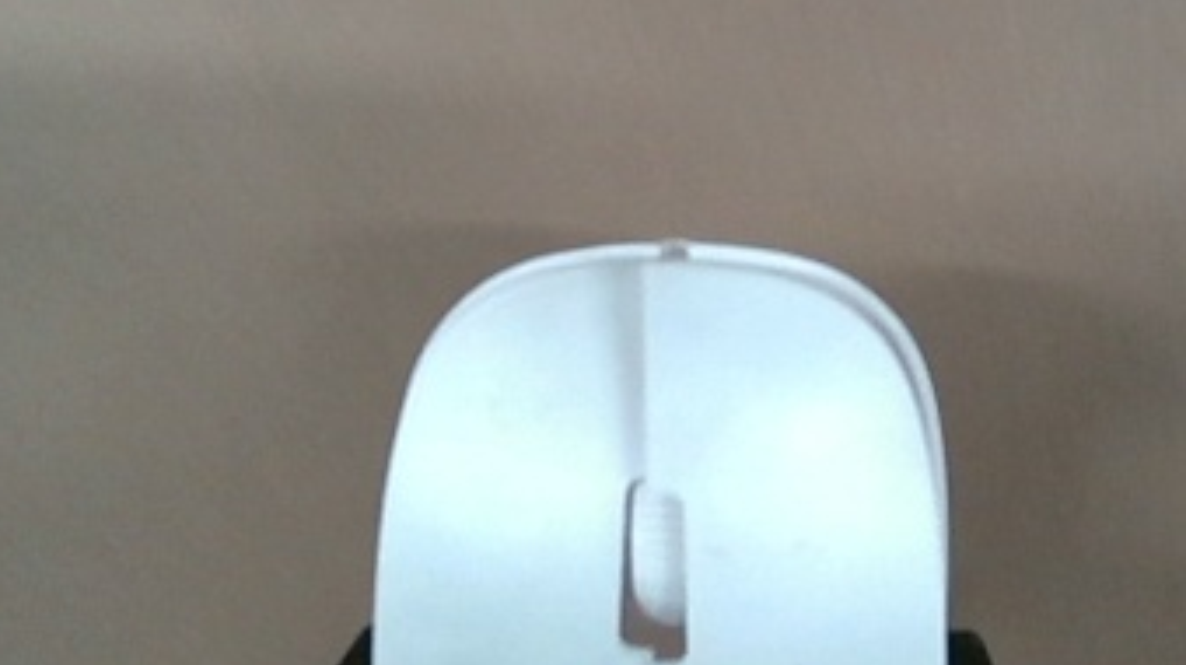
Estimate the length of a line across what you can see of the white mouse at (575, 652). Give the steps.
True size ≈ 5.4 cm
Edges: (376, 652), (942, 652)
Apparent size = 942 - 376 = 566 px
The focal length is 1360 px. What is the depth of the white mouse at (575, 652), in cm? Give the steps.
Distance = focal length · true size / apparent size = 1360 · 5.4 / 566 = 13.0 cm
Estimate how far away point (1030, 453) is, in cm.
18.2
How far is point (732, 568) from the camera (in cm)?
12.6
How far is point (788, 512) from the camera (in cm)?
12.7
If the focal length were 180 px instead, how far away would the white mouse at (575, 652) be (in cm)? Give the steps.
Distance = focal length · true size / apparent size = 180 · 5.4 / 566 = 1.7 cm
